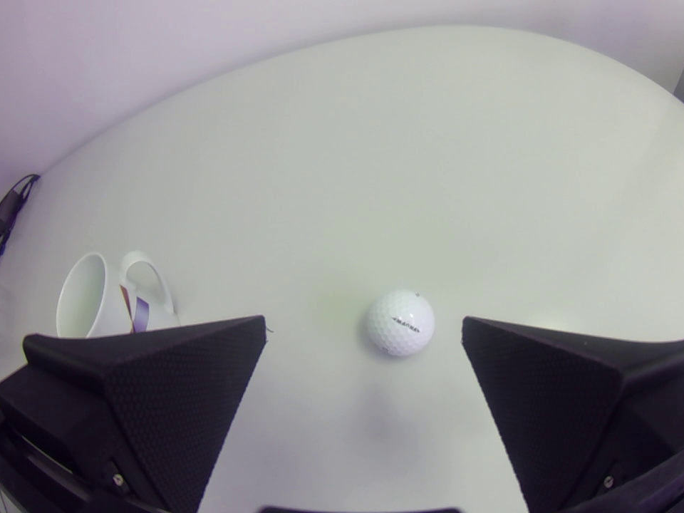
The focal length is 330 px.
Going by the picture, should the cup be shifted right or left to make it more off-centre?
left
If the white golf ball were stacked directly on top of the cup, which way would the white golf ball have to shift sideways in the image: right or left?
left
